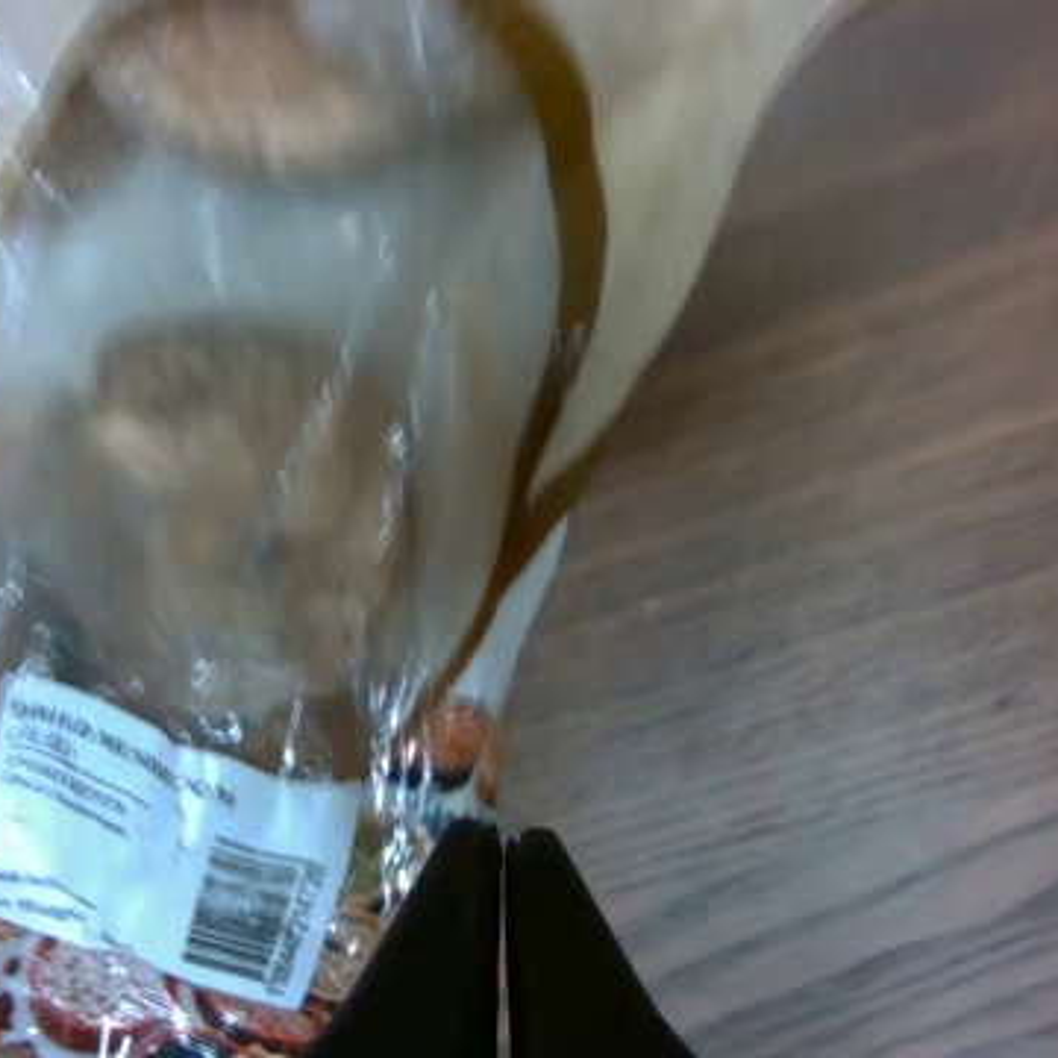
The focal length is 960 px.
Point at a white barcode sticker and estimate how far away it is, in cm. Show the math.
Pixel: (163, 853)
Edge pixels: (121, 946), (186, 751)
Apparent size = sqrt((186 - 121)**2 + (946 - 751)**2) = 206 px
Physical size ~ 3.1 cm
Distance = focal length * physical size / apparent size = 960 * 3.1 / 206 = 14.4 cm
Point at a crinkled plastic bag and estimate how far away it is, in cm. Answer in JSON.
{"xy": [124, 310], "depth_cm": 12.6}
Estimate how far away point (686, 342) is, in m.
0.127
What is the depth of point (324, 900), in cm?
13.7
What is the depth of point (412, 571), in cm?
13.3
